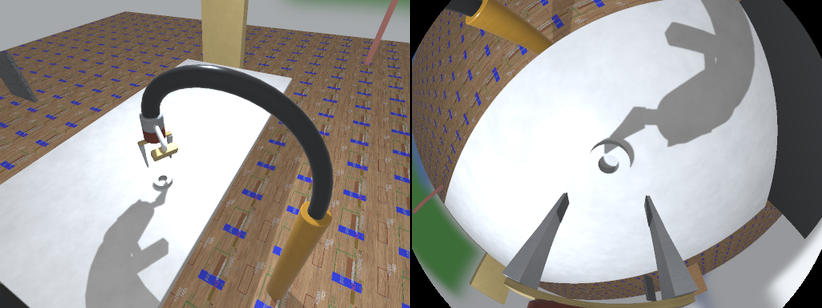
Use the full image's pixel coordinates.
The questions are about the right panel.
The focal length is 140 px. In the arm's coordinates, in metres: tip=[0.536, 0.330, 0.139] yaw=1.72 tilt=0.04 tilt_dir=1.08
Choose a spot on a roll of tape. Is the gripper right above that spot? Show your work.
Roll of tape: at (606, 171)
Going straight down, the gripper lands at: (608, 158)
Gap right in the picture ≈ -0.004 m
Gap up in the picture ≈ -0.018 m
Picture right, in the arm's axes = (cos(yaw), sin(yaw)) = (cos(1.72), sin(1.72)) = (-0.149, 0.989)
Picture up, in the arm's axes = (-sin(yaw), cos(yaw)) = (-0.989, -0.149)
Move = gap right × picture right + gap up × picture up = -0.004 × (-0.149, 0.989) + (-0.018) × (-0.989, -0.149) = (0.018, -0.001) m
Target = tip + move = (0.536, 0.330) + (0.018, -0.001) = (0.554, 0.329) m
Distance to move = √(0.018² + (-0.001)²) = 0.018 m
Lined up (within 0.02 m)? 0.018 < 0.02, so yes
